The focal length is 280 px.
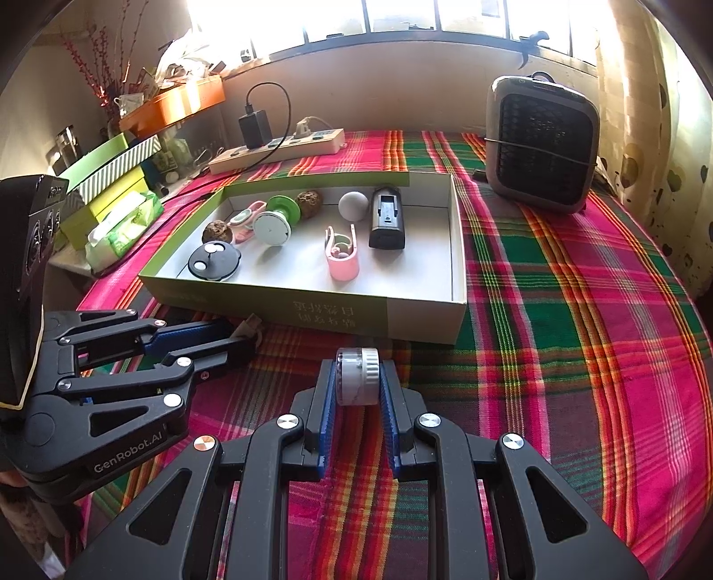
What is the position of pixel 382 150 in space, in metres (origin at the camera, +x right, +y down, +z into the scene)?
(0.042, -0.224, 0.368)

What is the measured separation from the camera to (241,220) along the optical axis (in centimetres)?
22.3

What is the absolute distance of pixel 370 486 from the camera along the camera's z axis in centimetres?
10.0

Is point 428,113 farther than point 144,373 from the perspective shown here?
Yes

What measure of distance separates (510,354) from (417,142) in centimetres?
38.1

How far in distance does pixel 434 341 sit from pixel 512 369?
4.7 cm

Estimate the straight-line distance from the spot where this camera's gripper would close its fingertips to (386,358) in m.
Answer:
0.02

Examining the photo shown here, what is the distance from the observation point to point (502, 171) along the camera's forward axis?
8.47 inches

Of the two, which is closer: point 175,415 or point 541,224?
point 175,415

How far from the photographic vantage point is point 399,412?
8.2 cm

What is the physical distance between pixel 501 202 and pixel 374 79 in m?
0.40

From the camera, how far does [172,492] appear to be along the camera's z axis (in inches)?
1.79

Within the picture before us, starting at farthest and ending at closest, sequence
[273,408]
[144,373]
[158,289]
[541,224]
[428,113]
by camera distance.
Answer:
[428,113] → [541,224] → [158,289] → [273,408] → [144,373]

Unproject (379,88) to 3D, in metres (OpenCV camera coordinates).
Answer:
(0.051, -0.419, 0.426)

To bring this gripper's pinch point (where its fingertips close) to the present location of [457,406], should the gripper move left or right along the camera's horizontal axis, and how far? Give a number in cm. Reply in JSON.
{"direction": "right", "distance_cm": 4.9}

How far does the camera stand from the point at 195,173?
19.09 inches

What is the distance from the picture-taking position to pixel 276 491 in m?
0.05

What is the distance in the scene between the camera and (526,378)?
12.0cm

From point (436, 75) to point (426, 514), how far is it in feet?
1.98

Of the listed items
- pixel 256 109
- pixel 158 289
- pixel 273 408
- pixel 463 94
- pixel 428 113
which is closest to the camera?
pixel 273 408

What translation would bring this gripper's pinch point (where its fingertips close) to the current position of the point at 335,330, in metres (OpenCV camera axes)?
(-0.012, -0.019, 0.024)

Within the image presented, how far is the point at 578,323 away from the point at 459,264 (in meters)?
0.09

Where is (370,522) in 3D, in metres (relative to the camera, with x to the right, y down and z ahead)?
(0.007, 0.095, 0.088)

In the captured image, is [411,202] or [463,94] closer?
[411,202]

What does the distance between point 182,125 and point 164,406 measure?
0.61 metres

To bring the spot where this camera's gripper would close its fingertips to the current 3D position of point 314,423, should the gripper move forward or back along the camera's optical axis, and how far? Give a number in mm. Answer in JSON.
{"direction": "back", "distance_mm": 52}

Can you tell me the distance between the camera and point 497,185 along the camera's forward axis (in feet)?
0.76
